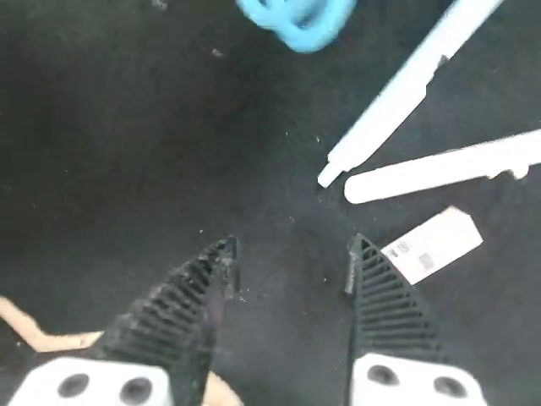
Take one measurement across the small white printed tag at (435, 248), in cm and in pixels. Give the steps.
True size ≈ 2.2 cm
Endpoints: (420, 225), (446, 266)
Size in the image = √((446 - 420)² + (266 - 225)²) = 49 px
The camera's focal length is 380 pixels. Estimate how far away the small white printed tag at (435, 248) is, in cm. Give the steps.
Distance from the camera = focal length × true size / size in the image = 380 × 2.2 / 49 = 17.1 cm
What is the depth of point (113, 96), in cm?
16.6
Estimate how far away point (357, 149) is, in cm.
17.1
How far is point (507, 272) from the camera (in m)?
0.198
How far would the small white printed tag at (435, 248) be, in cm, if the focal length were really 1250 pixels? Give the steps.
Distance from the camera = focal length × true size / size in the image = 1250 × 2.2 / 49 = 56.1 cm
